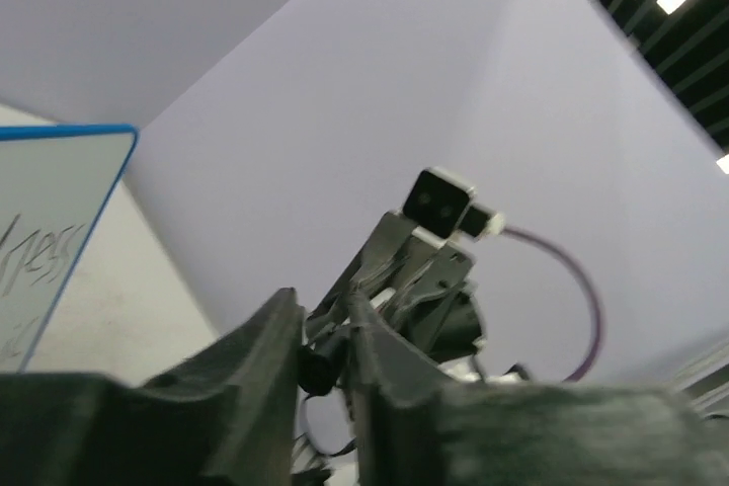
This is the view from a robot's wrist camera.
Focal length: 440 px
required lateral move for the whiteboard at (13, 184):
left
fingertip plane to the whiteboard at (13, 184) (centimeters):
8.9
